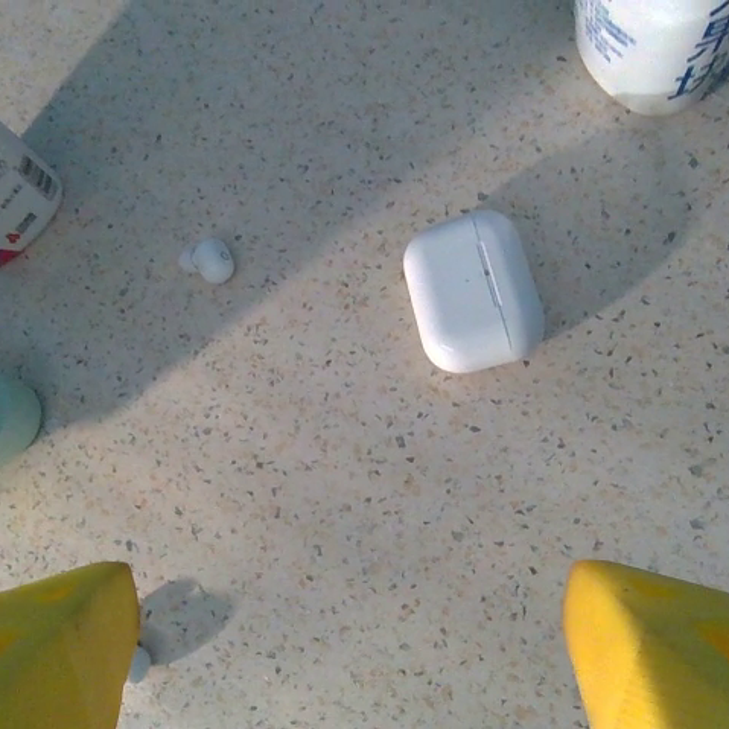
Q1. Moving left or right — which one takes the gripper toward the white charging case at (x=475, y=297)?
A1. Right.

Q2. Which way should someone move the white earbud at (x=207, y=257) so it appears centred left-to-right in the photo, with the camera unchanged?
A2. Right.

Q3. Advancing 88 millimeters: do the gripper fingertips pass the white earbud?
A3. No.

